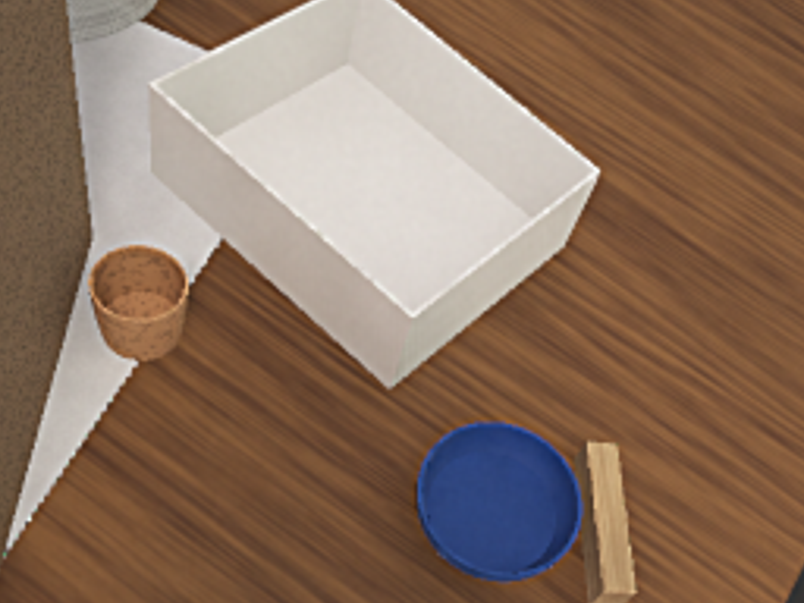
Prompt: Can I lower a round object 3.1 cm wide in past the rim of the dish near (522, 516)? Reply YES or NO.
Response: YES

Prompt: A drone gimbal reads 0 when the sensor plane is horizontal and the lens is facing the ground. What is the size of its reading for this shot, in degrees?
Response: 37

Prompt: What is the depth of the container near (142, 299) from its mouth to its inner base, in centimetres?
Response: 2.8

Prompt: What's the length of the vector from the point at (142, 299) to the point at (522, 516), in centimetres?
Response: 18.4

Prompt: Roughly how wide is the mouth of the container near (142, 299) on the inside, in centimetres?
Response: 3.5

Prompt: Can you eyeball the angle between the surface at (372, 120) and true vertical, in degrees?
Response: 90

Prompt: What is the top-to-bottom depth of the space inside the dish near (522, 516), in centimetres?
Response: 1.5

